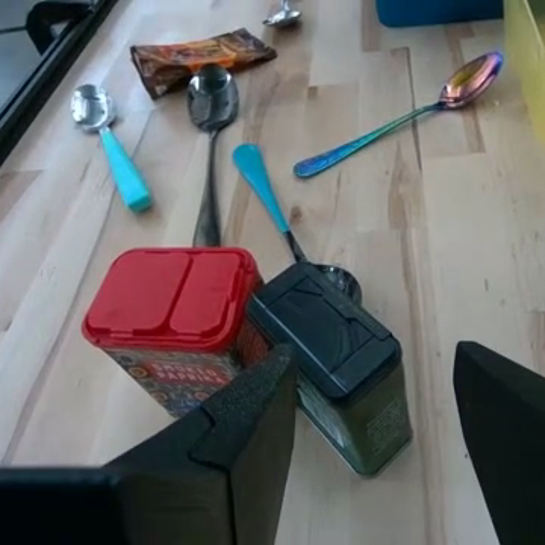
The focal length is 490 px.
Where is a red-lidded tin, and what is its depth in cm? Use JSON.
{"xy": [167, 323], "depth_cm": 18.3}
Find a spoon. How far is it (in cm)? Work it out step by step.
Position in the image: (473, 77)
Opposite edges: (310, 176), (502, 63)
Apparent size = √((502 - 310)² + (176 - 63)²) = 223 px
Physical size ≈ 16.3 cm
Distance from the camera = focal length · physical size / apparent size = 490 · 16.3 / 223 = 35.8 cm
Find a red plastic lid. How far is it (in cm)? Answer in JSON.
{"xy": [173, 292], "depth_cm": 19.1}
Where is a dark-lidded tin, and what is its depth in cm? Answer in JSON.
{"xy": [305, 315], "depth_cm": 17.3}
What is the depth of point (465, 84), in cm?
35.7
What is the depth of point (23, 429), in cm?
25.9
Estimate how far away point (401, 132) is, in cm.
35.8
